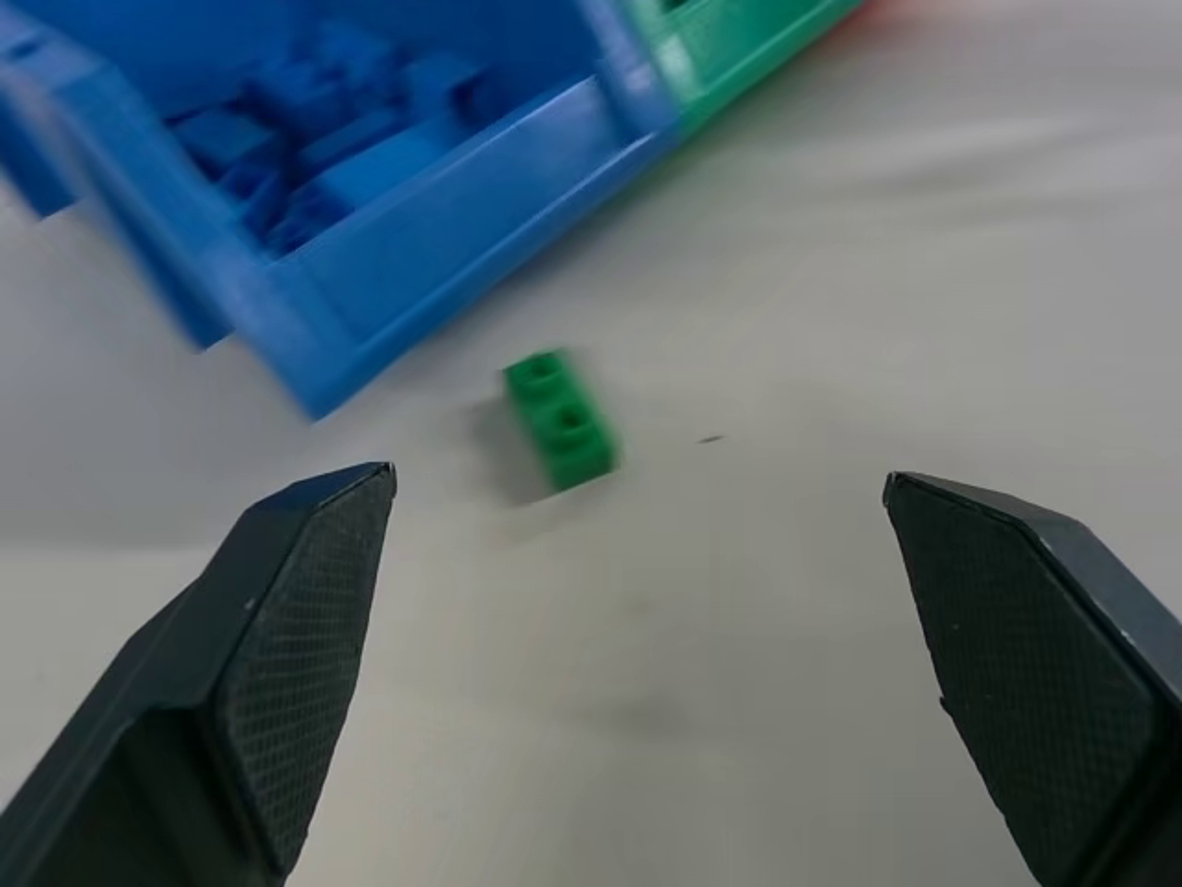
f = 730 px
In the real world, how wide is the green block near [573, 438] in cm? 1.7
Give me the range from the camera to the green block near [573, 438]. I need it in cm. 16.9
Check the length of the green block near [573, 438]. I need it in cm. 3.4
